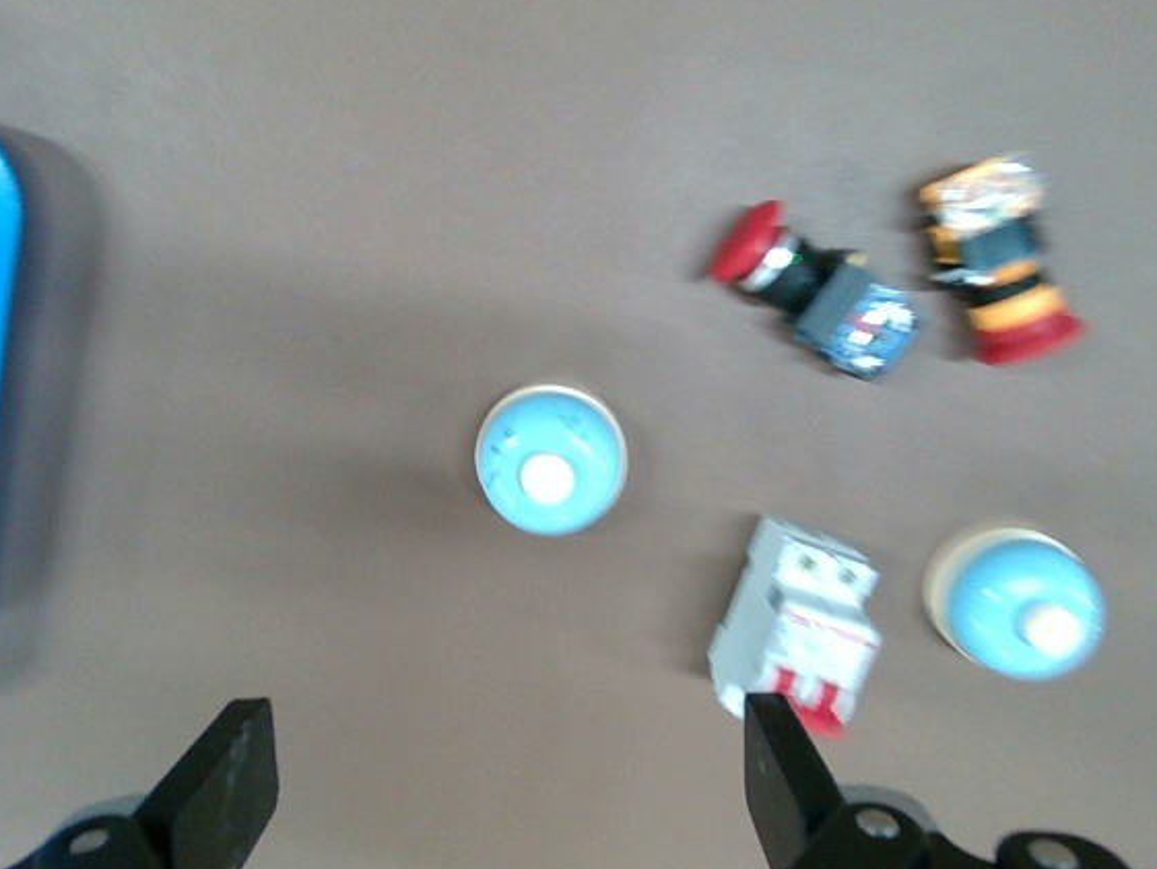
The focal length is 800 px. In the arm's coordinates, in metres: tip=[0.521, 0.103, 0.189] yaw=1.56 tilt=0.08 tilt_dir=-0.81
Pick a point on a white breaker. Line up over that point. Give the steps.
White breaker: at (795, 618)
Going straight down, the gripper lands at: (551, 506)
Error right in the image ≈ 0.090 m
Error up in the image ≈ -0.037 m
Image right, in the arm's axes = (cos(yaw), sin(yaw)) = (cos(1.56), sin(1.56)) = (0.011, 1.000)
Image up, in the arm's axes = (-sin(yaw), cos(yaw)) = (-1.000, 0.011)
Move = error right · image right + error up · image up = 0.090 · (0.011, 1.000) + (-0.037) · (-1.000, 0.011) = (0.038, 0.090) m
New position = tip + move = (0.521, 0.103) + (0.038, 0.090) = (0.559, 0.193) m
Distance to move = √(0.038² + 0.090²) = 0.098 m
Lined up already (within 0.02 m)? 0.098 ≥ 0.02, so no
